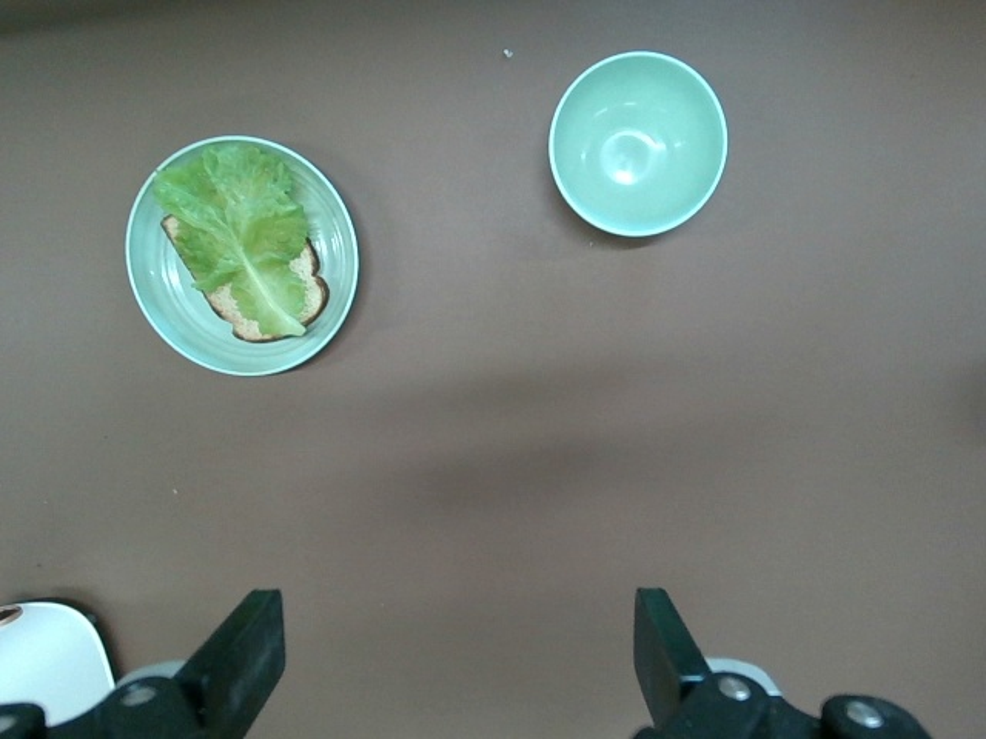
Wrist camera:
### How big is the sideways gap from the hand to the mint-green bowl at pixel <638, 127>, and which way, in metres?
Roughly 0.124m right for the mint-green bowl at pixel <638, 127>.

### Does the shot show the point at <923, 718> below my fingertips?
Yes.

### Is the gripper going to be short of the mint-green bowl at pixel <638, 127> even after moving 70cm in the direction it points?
No.

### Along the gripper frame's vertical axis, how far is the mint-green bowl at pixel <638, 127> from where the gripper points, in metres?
The up/down move of the end effector in its own frame that lines it up with the mint-green bowl at pixel <638, 127> is 0.235m up.

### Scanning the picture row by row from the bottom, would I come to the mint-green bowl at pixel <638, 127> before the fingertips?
No.

